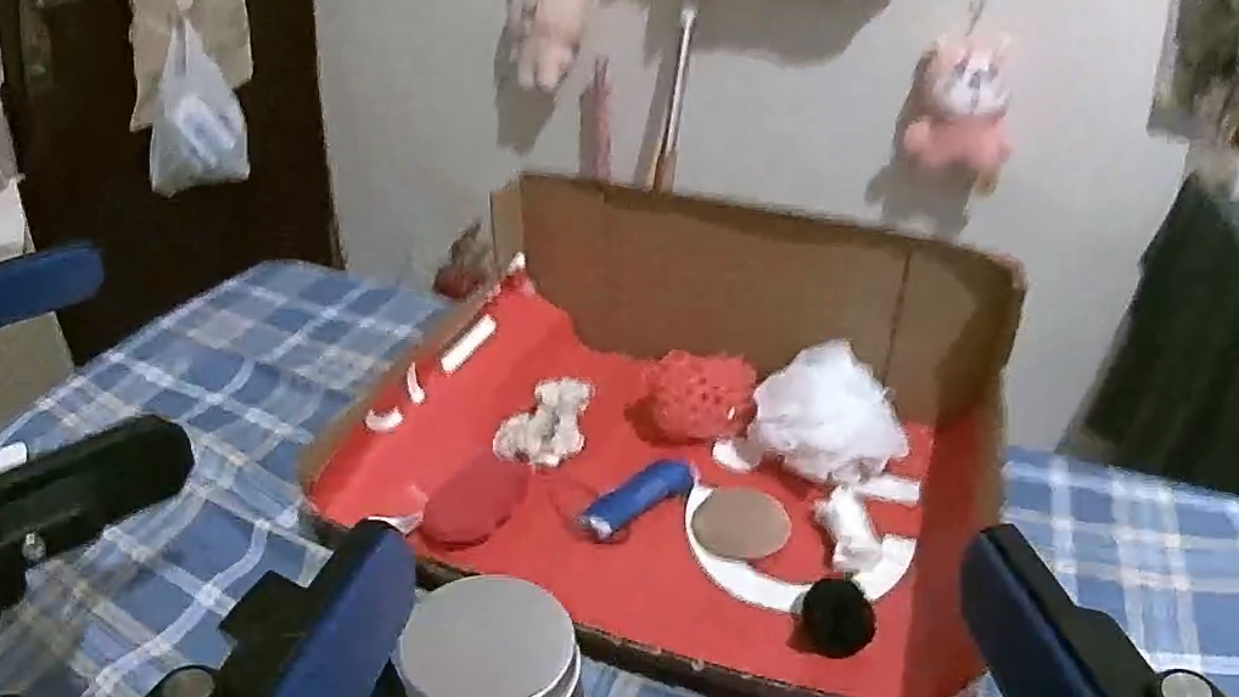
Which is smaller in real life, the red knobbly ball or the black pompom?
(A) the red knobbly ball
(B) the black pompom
B
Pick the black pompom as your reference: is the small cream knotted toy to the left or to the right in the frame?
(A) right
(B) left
B
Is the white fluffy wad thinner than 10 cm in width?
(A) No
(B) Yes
B
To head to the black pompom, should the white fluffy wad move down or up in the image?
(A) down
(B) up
A
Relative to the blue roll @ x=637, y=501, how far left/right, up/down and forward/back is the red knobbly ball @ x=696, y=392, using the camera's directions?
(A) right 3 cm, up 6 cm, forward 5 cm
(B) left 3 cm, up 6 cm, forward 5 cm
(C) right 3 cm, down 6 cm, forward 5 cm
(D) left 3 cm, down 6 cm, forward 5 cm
A
